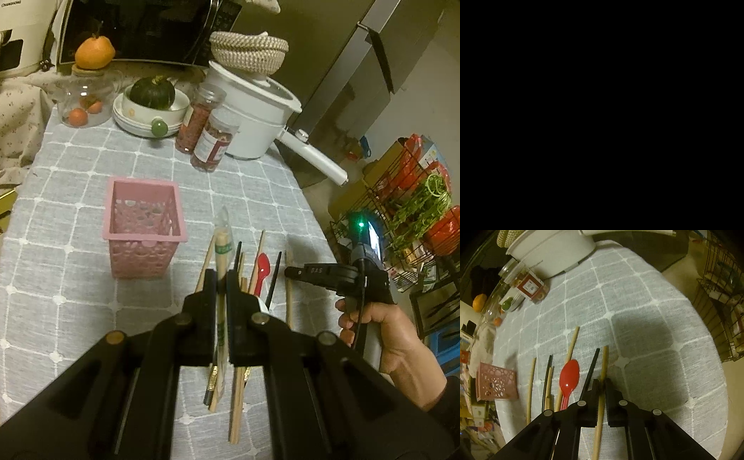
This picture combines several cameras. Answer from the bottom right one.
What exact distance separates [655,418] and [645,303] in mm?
138

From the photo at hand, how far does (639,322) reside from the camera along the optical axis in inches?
5.13

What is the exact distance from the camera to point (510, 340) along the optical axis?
229 mm

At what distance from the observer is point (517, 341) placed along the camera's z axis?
21.2 centimetres

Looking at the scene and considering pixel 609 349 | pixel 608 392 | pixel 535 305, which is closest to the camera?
pixel 608 392

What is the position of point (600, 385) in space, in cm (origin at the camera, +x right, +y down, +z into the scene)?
(-0.3, 3.7, 12.5)

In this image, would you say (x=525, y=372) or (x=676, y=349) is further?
(x=525, y=372)

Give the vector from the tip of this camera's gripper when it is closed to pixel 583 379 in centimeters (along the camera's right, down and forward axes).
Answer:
(-2.6, -0.4, 0.8)

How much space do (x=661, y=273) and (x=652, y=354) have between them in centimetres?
15.2

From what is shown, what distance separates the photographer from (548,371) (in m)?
0.155

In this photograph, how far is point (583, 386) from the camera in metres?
0.135

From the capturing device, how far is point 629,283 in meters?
0.148

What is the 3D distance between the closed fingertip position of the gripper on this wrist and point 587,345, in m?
0.055

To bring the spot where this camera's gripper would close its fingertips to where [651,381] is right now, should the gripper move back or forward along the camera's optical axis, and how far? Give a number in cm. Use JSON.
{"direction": "back", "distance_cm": 1.9}

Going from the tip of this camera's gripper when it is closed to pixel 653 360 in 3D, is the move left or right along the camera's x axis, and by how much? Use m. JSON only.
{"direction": "right", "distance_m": 0.057}

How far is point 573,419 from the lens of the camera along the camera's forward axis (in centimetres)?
6.2

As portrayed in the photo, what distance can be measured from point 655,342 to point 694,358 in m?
0.055

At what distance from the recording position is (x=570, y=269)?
0.213 metres

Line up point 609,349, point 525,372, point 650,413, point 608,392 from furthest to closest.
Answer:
point 525,372, point 609,349, point 608,392, point 650,413

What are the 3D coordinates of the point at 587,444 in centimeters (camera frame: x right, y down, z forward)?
(-2.1, 12.3, 11.2)

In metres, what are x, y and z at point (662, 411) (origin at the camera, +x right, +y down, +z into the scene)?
(0.067, 0.064, 0.097)

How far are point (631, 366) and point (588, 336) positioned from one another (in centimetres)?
7.1

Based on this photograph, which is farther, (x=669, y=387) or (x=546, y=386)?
(x=546, y=386)

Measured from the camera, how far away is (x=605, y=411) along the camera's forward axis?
0.389 ft

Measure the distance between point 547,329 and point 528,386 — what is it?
0.116 metres

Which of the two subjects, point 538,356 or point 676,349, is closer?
point 676,349

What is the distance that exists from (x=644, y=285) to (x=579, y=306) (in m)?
0.112
